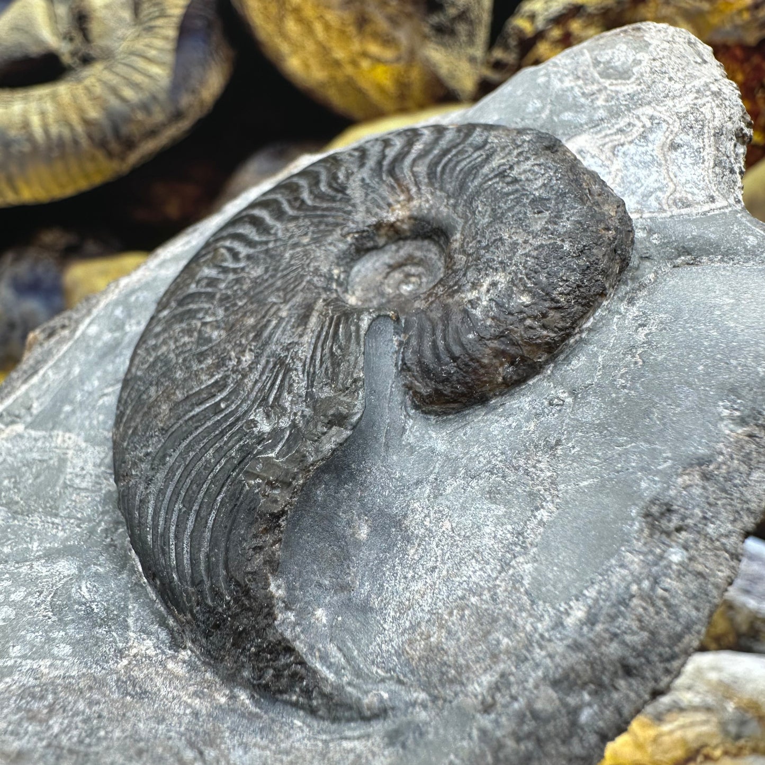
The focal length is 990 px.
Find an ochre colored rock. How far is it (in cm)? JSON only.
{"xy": [97, 275], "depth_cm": 16.2}
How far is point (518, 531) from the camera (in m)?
0.092
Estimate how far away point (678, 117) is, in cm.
10.6
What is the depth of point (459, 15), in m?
0.145
